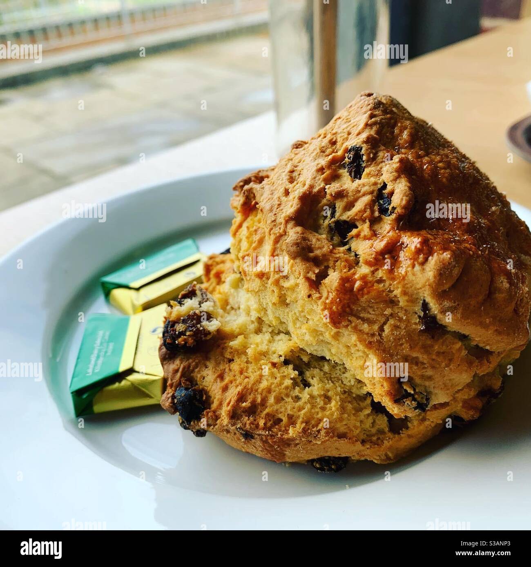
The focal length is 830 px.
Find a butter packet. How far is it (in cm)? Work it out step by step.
Pixel: (119, 363)
Edge pixels: (84, 415), (159, 305)
Apparent size = √((159 − 84)² + (415 − 305)²) = 133 px
Real size ≈ 2.9 cm
Depth = focal length × real size ÷ apparent size = 830 × 2.9 ÷ 133 = 18.1 cm
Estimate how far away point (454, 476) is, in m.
0.150
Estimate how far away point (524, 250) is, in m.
0.163
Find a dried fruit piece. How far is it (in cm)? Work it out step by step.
Pixel: (186, 331)
Edge pixels: (162, 343), (213, 317)
Apparent size = √((213 − 162)² + (343 − 317)²) = 57 px
Real size ≈ 1.2 cm
Depth = focal length × real size ÷ apparent size = 830 × 1.2 ÷ 57 = 17.5 cm
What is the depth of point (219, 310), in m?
0.178
